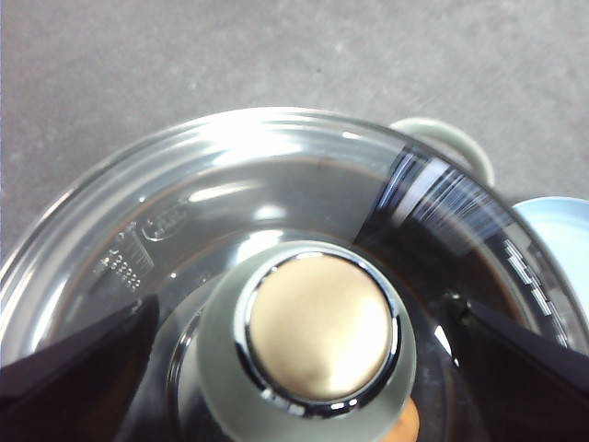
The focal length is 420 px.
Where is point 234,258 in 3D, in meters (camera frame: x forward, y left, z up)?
(0.223, 0.036, -0.020)

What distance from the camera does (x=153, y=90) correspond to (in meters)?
0.387

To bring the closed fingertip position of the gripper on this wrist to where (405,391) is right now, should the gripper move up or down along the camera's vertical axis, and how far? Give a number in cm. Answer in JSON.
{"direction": "down", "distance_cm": 2.6}

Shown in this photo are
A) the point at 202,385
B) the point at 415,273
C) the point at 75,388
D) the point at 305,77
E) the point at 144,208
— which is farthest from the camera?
the point at 305,77

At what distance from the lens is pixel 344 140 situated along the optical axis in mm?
219

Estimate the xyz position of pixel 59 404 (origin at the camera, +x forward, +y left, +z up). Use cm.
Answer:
(8.5, 4.9, -3.7)

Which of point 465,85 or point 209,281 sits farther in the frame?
point 465,85

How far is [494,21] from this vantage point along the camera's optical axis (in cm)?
48.0

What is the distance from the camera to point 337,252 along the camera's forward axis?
0.127m

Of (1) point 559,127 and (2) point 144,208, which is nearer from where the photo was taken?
(2) point 144,208

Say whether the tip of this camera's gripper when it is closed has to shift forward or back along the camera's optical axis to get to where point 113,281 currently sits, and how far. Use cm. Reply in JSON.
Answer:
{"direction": "forward", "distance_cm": 5.3}

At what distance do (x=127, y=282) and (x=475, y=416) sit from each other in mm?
190

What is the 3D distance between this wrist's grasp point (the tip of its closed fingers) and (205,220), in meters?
0.093

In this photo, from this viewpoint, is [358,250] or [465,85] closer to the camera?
[358,250]

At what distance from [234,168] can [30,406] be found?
0.482 feet

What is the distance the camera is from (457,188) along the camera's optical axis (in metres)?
0.216

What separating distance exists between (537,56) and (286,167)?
389 mm

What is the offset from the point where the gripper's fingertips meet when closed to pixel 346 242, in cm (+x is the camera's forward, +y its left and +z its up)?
(11.0, -2.6, 1.5)

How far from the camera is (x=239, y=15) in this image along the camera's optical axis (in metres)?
0.445

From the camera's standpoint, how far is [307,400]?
107 mm

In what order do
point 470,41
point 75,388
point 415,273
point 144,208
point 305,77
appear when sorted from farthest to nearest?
point 470,41 > point 305,77 > point 415,273 > point 144,208 > point 75,388

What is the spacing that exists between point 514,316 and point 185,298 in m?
0.162

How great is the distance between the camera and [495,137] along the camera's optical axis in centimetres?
40.2

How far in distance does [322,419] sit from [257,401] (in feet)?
0.062

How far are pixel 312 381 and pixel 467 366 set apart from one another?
0.044 m

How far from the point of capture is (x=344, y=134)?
8.62 inches

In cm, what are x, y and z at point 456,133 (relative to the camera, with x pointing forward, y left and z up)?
(24.6, -9.1, 5.1)
